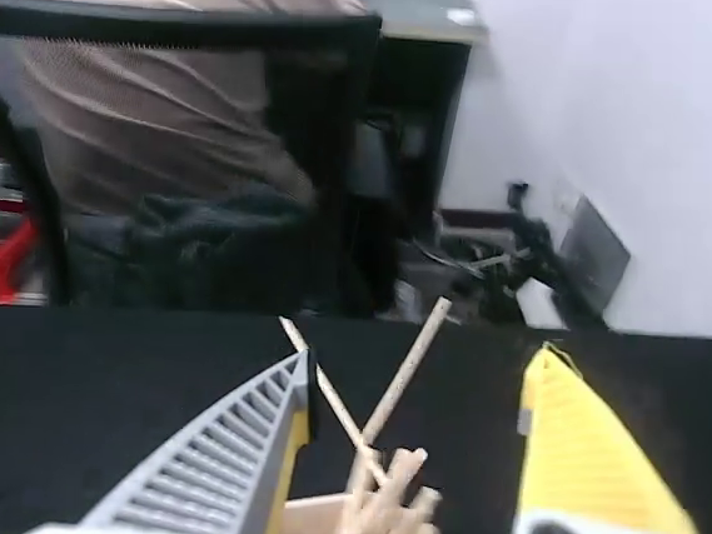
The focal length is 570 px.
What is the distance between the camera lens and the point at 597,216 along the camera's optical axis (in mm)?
1434

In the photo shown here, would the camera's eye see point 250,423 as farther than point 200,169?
No

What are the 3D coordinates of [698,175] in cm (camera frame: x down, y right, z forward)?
(-17.4, 65.2, 109.3)

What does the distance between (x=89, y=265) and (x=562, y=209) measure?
1.253 m

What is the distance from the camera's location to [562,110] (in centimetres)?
161.6

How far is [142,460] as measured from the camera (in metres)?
0.406

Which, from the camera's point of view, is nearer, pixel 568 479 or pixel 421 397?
pixel 568 479

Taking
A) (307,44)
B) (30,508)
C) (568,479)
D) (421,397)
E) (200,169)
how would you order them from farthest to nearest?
(200,169), (307,44), (421,397), (30,508), (568,479)

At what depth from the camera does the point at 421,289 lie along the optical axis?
1.671 meters

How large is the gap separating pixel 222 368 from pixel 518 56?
144.7 cm

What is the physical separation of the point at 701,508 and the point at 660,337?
0.176 m

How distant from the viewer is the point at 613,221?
136.0cm

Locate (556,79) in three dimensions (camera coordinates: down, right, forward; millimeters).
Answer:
(-526, 561, 1602)

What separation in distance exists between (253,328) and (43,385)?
173mm

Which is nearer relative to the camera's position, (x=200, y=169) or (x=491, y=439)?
(x=491, y=439)

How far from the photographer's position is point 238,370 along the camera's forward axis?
480mm

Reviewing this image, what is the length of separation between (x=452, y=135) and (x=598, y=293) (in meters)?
0.686

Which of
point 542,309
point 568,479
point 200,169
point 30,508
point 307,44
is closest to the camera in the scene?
point 568,479

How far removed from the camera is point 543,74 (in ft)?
5.289

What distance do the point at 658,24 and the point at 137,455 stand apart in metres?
1.299

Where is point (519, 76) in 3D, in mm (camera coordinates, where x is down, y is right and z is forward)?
(-548, 472, 1644)

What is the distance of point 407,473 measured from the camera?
0.222m

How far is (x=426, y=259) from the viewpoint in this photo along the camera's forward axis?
5.838 ft
